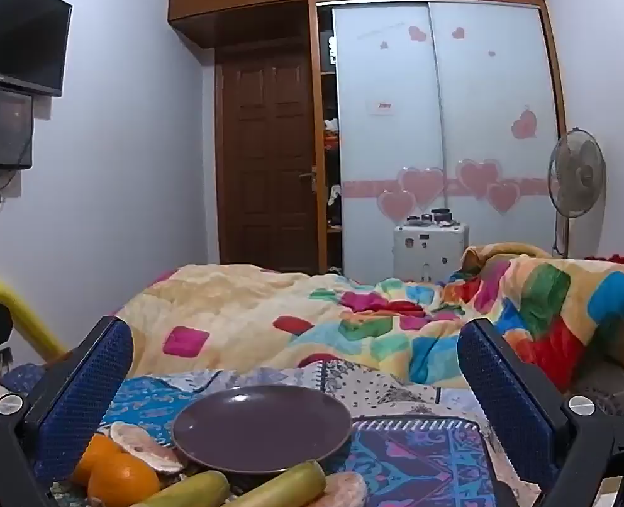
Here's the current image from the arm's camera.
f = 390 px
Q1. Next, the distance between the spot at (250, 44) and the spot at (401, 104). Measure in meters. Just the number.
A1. 1.436

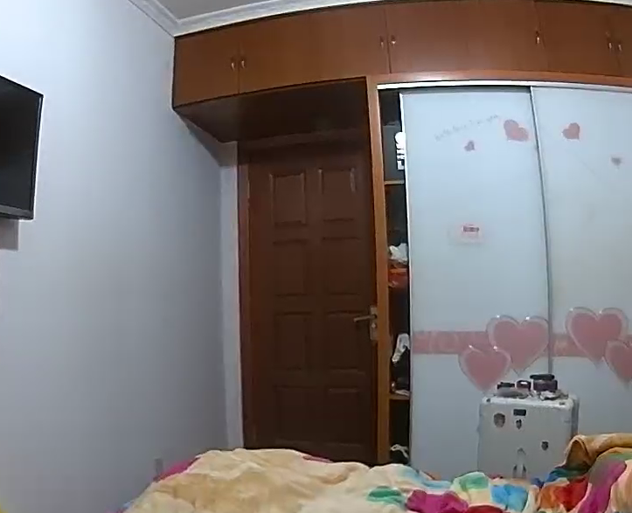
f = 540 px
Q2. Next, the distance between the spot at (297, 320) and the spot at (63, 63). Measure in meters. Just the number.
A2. 1.849

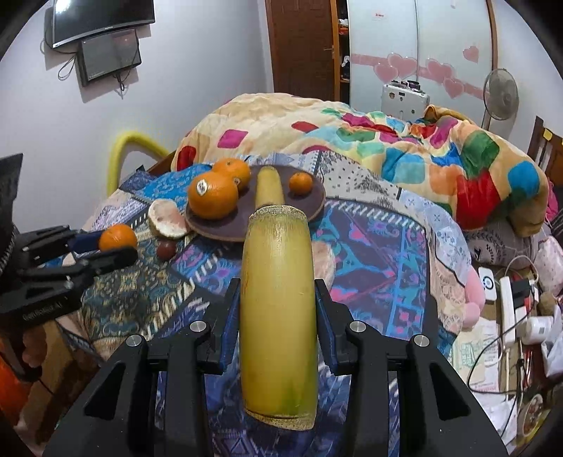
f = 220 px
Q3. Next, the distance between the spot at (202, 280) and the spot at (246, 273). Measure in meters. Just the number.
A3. 0.128

